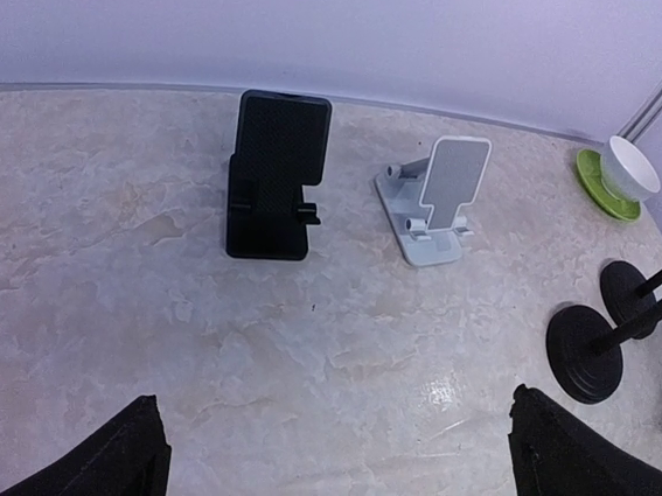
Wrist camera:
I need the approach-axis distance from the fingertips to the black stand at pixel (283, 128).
23.2 cm from the fingertips.
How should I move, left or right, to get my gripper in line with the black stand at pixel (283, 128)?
The answer is left.
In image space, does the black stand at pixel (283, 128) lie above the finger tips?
Yes.
